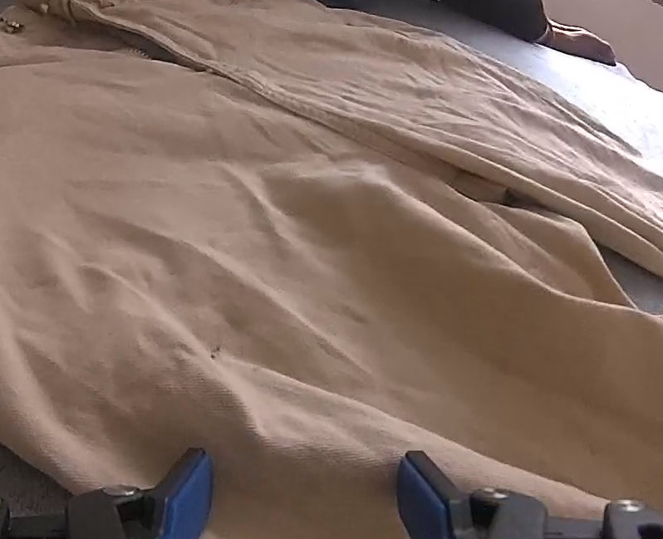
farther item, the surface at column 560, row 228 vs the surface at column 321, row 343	surface at column 560, row 228
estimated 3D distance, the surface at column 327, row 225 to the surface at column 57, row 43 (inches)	7.6
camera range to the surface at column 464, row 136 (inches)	13.5
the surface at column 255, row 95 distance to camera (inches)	11.7
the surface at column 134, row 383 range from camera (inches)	6.1
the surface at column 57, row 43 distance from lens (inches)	11.8
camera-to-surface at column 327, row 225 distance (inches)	9.4
